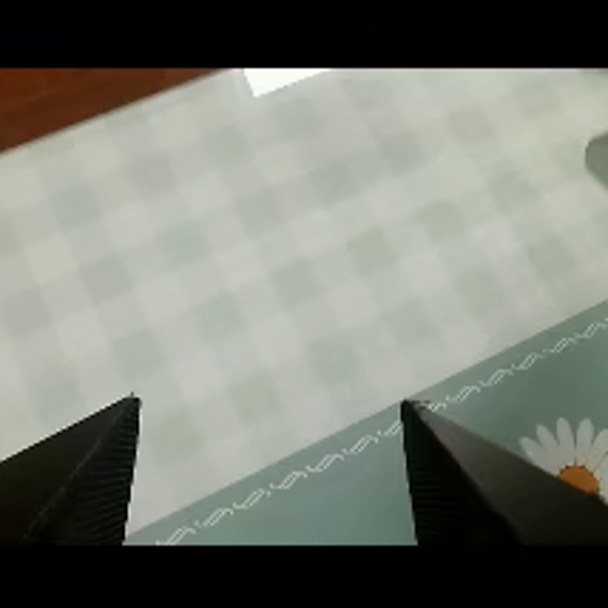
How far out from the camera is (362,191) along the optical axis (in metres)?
0.67

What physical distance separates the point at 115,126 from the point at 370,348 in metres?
0.33

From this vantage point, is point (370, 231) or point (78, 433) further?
point (370, 231)

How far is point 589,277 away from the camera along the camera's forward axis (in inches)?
26.38

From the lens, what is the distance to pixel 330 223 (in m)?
0.66

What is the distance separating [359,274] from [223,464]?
0.22 metres

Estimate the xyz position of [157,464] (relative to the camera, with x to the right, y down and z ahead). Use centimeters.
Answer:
(-12.4, 13.6, 57.3)

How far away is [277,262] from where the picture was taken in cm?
64.1

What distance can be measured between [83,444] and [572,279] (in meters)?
0.64

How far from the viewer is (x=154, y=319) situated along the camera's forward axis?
2.006 ft

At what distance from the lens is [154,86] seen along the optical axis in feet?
2.26

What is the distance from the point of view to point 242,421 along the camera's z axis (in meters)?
0.59

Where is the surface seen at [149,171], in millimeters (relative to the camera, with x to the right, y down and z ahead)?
(-150, -128, 658)

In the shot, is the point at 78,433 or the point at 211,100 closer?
the point at 78,433

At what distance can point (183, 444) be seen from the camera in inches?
22.85

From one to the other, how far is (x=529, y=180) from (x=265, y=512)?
0.42 metres

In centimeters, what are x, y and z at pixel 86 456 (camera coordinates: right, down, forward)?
(-3.0, 2.1, 9.2)

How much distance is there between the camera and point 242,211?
0.66 metres

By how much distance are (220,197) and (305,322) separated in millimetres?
148

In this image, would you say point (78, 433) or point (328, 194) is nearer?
point (78, 433)

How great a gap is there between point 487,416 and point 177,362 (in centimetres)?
28.1
